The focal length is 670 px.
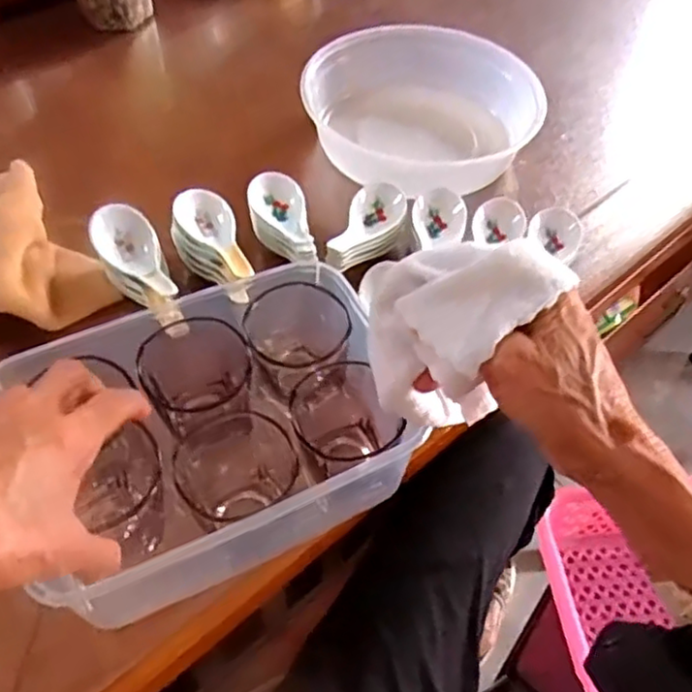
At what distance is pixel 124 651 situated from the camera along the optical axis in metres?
0.413

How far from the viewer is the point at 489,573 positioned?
50.4cm

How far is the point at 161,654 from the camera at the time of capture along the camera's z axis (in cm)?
42.5

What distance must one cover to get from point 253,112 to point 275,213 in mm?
217

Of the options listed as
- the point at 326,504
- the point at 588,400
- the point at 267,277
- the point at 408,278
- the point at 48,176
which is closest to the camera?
the point at 588,400

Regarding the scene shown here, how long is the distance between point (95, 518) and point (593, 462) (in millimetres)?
289

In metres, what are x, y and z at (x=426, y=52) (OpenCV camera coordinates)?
(0.086, -0.310, 0.712)

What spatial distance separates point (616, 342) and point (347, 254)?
2.913 feet

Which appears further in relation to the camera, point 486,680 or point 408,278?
point 486,680

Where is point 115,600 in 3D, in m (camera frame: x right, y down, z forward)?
(-0.141, 0.156, 0.413)

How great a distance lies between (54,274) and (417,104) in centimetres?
41.7

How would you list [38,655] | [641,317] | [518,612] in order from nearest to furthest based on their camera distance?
[38,655], [518,612], [641,317]

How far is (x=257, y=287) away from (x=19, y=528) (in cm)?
28.6

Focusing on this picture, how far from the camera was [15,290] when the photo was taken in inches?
20.25

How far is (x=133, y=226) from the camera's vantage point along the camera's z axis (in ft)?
1.821

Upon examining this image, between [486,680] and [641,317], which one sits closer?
[486,680]

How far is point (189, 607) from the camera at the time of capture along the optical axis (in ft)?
1.423

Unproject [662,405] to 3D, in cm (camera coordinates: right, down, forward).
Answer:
(59.3, 11.2, 126.2)

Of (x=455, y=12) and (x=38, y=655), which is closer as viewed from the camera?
(x=38, y=655)

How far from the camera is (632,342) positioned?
124.9 cm

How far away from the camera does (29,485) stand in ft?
0.888

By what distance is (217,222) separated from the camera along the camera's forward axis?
0.575 metres

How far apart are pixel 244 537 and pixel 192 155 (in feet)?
1.546
